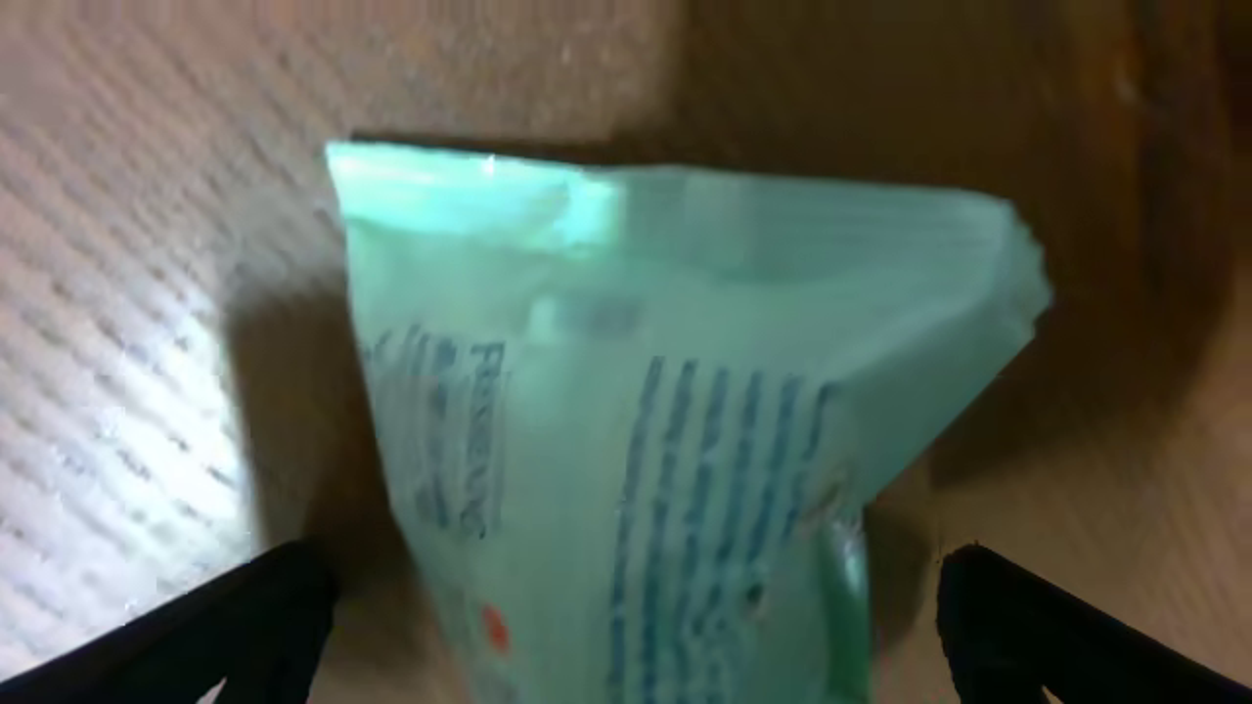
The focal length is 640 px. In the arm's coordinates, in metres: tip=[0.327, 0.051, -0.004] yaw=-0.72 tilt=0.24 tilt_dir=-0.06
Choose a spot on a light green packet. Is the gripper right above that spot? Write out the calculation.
Light green packet: at (679, 345)
Where the gripper would land: (611, 535)
Gap right in the image ≈ 0.001 m
Gap up in the image ≈ 0.044 m
Image right, in the arm's axes = (cos(yaw), sin(yaw)) = (cos(-0.72), sin(-0.72)) = (0.752, -0.659)
Image up, in the arm's axes = (-sin(yaw), cos(yaw)) = (0.659, 0.752)
Move = gap right × image right + gap up × image up = 0.001 × (0.752, -0.659) + 0.044 × (0.659, 0.752) = (0.030, 0.032) m
Target = tip + move = (0.327, 0.051) + (0.030, 0.032) = (0.357, 0.083) m
Length of the move = √(0.030² + 0.032²) = 0.044 m
Lined up (within 0.02 m)? 0.044 ≥ 0.02, so no
